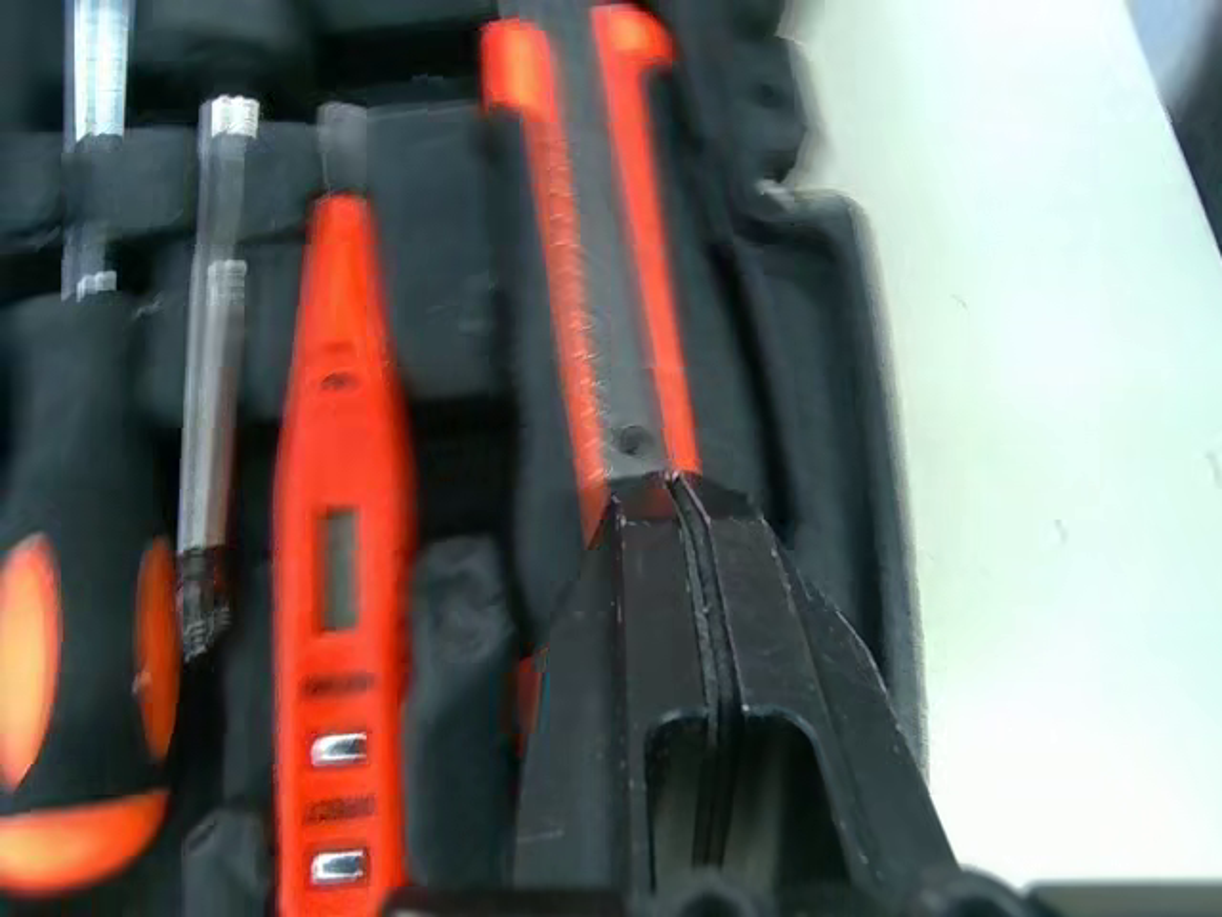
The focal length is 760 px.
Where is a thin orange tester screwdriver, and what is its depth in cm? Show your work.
Location: (335, 480)
Opposite edges: (272, 553), (413, 553)
Span in the image = 413 - 272 = 141 px
True span: about 1.9 cm
Distance = focal length * true span / span in the image = 760 * 1.9 / 141 = 10.2 cm
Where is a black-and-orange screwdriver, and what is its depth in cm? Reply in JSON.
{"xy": [60, 631], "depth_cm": 9.7}
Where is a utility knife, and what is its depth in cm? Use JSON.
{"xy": [590, 251], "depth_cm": 11.3}
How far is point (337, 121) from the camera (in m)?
0.120
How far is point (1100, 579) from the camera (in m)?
0.120
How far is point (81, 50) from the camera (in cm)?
12.3
